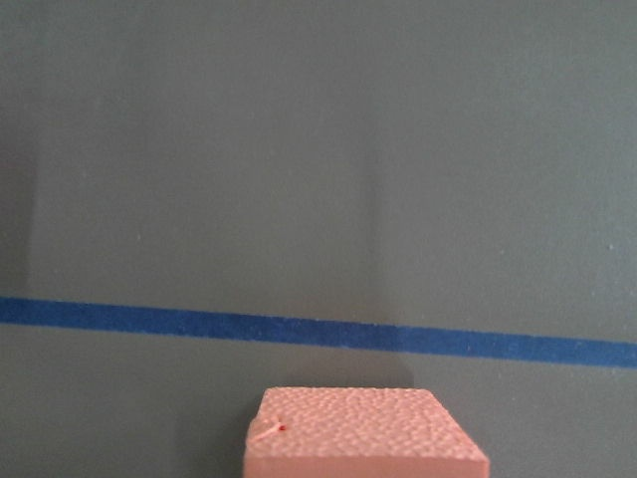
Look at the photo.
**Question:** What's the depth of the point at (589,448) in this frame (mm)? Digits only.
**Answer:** 176

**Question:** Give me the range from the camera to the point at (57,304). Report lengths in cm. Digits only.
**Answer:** 17

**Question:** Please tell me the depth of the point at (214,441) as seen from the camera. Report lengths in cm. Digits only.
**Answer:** 17

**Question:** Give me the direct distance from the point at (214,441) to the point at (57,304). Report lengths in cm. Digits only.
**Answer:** 8

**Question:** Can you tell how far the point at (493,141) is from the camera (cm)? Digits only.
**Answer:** 18

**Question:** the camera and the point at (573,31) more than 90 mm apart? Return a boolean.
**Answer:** true

